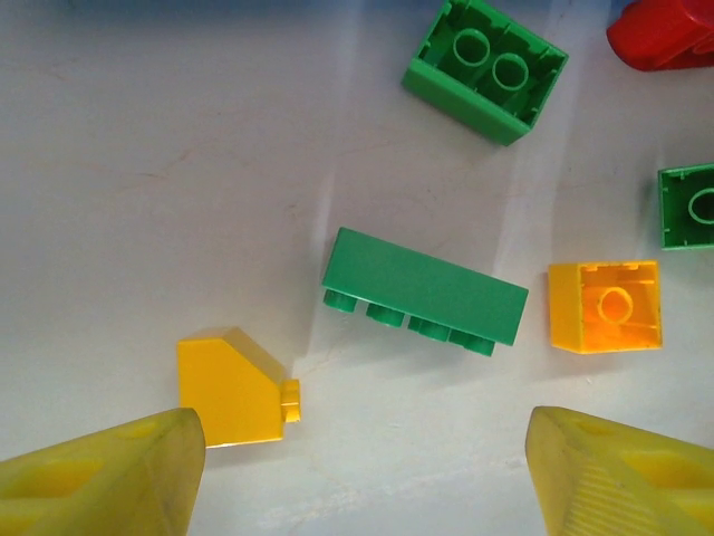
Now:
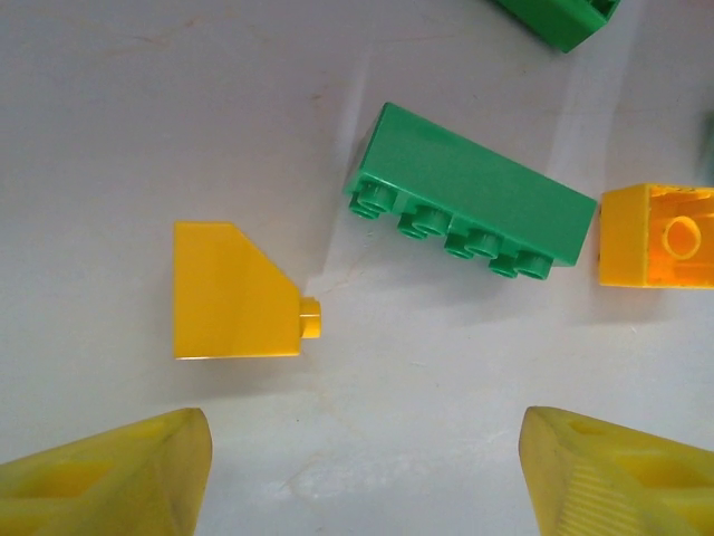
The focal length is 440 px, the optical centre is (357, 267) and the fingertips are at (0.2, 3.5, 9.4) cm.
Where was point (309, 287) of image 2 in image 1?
[295, 369]
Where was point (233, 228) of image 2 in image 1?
[223, 342]
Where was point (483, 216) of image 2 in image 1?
[431, 312]
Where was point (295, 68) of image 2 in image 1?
[271, 185]
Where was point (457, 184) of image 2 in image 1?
[406, 289]
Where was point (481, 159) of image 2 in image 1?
[425, 265]
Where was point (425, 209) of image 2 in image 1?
[382, 309]
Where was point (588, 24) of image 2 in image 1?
[516, 129]
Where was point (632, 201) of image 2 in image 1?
[569, 276]
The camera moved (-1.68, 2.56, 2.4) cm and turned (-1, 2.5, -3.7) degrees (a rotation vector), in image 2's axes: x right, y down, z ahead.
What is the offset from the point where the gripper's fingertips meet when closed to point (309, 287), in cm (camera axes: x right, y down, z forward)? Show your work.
Same point in image 1: (295, 369)
Lens distortion: small
With the camera's turn undone = (295, 369) rotated by (1, -2.5, 3.7) degrees = (269, 357)
Disparity in y = 357 - 287 = 70 px
Pixels from centre = 357 - 267 = 90 px
Depth = (focal length * move down - pixels from centre * move ahead) / disparity = (440 * 2.56 - 90 * 2.4) / 70 = (1126.4 - 216) / 70 = 910.4 / 70 = 13.0 cm
Right of the camera = (x - centre x) * depth / focal length = (309 - 357) * 13.0 / 440 = -1.4 cm
Down from the camera = (y - centre y) * depth / focal length = (287 - 267) * 13.0 / 440 = 0.6 cm
Offset = (right, down, depth) - fingertips = (-1.4, 0.6, 13.0) - (0.2, 3.5, 9.4) = (-1.6, -2.9, 3.6) cm
If I closed now, would that point be between the fingertips? no
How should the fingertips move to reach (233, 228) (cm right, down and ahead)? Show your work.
Same point in image 1: (223, 342)
Lens distortion: small
With the camera's turn undone = (223, 342) rotated by (1, -2.5, 3.7) degrees = (198, 326)
Disparity in y = 326 - 228 = 98 px
Pixels from centre = 326 - 267 = 59 px
Depth = (focal length * move down - pixels from centre * move ahead) / disparity = (440 * 2.56 - 59 * 2.4) / 98 = (1126.4 - 141.6) / 98 = 984.8 / 98 = 10.0 cm
Right of the camera = (x - centre x) * depth / focal length = (233 - 357) * 10.0 / 440 = -2.8 cm
Down from the camera = (y - centre y) * depth / focal length = (228 - 267) * 10.0 / 440 = -0.9 cm
Offset = (right, down, depth) - fingertips = (-2.8, -0.9, 10.0) - (0.2, 3.5, 9.4) = (-3.0, -4.4, 0.6) cm
If I closed now, would that point be between the fingertips? no
